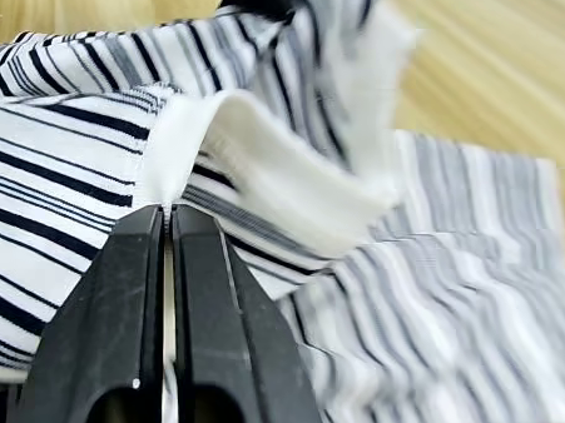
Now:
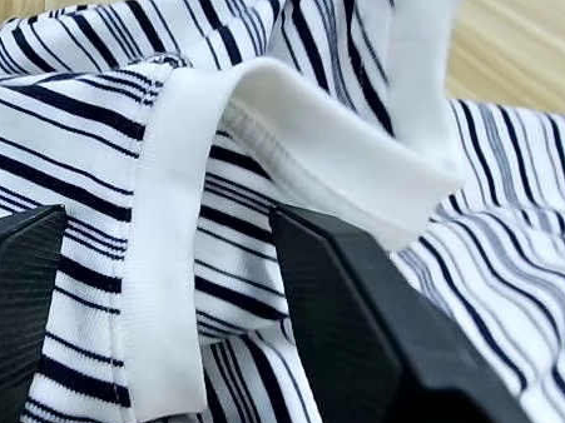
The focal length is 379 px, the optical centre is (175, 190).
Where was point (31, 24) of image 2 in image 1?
[46, 47]
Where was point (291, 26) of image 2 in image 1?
[269, 68]
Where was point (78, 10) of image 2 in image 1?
[87, 37]
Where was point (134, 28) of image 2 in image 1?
[135, 59]
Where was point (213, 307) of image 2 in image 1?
hidden
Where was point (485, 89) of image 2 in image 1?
[448, 121]
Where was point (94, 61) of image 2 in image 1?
[99, 80]
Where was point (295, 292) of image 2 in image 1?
on the gripper
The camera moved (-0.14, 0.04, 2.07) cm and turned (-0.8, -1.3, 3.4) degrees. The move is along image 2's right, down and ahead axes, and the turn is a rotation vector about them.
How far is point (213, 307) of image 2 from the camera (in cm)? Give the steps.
Same point in image 1: hidden, so can't triangulate
Depth by eye ≈ 10.7 cm
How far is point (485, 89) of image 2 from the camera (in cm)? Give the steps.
Same point in image 1: (448, 121)
Lens distortion: small
Corrected for the turn = (448, 121) rotated by (0.8, 1.3, -3.4) degrees = (457, 98)
Parallax in x = 457 - 485 = -28 px
Pixels from centre = 457 - 175 = 282 px
Depth = (focal length · move right - pixels from centre · move ahead) / parallax = (379 · (-0.14) - 282 · 2.07) / (-28) = (-53.06 - 583.74) / (-28) = -636.8 / (-28) = 22.7 cm
